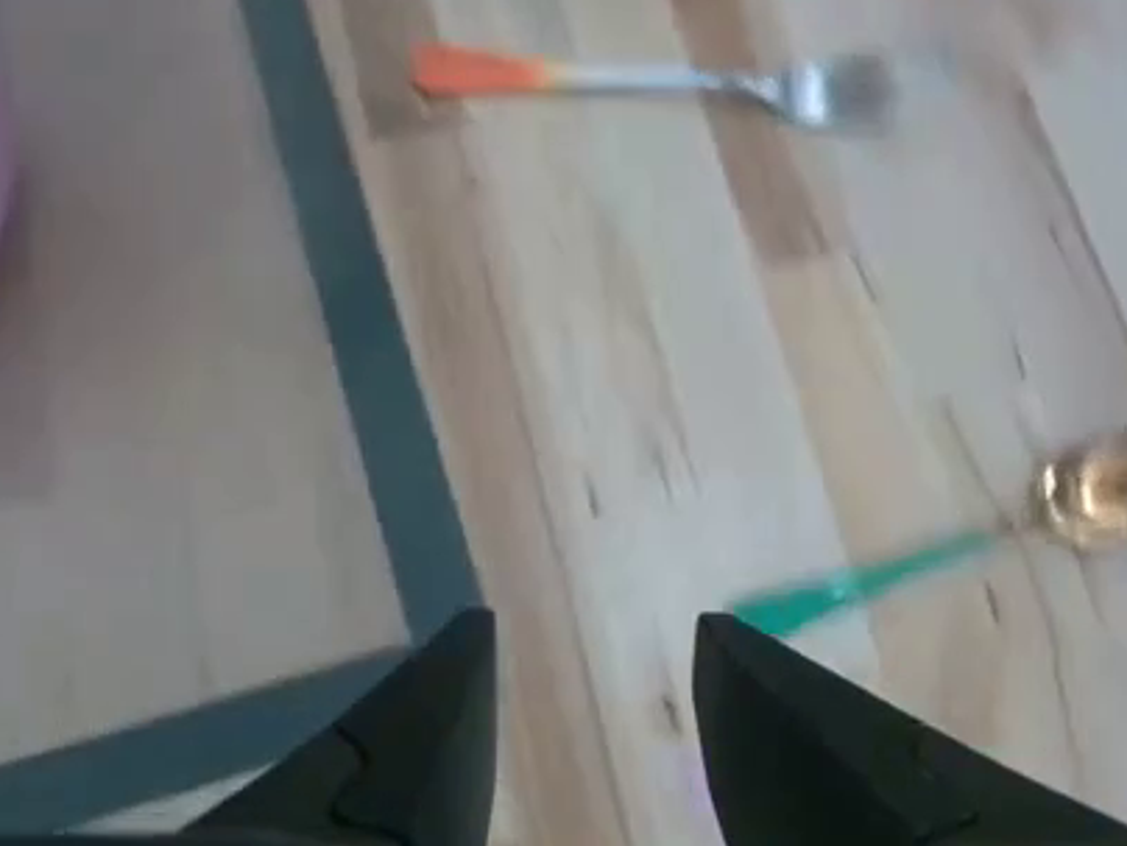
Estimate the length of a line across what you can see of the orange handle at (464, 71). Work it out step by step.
Actual size ~ 5.3 cm
Opposite edges: (414, 71), (550, 71)
Apparent size = 550 - 414 = 136 px
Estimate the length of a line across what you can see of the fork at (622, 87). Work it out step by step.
Actual size ~ 18.8 cm
Opposite edges: (413, 83), (896, 93)
Apparent size = sqrt((896 - 413)**2 + (93 - 83)**2) = 483 px
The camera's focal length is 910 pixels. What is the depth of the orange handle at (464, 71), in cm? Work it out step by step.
Distance = focal length * actual size / apparent size = 910 * 5.3 / 136 = 35.5 cm
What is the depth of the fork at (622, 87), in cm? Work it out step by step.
Distance = focal length * actual size / apparent size = 910 * 18.8 / 483 = 35.4 cm
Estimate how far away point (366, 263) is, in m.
0.327
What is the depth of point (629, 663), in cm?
29.4
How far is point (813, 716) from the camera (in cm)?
7.6
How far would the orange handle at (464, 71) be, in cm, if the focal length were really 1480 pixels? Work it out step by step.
Distance = focal length * actual size / apparent size = 1480 * 5.3 / 136 = 57.7 cm
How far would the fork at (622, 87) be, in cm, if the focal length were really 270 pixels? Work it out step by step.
Distance = focal length * actual size / apparent size = 270 * 18.8 / 483 = 10.5 cm
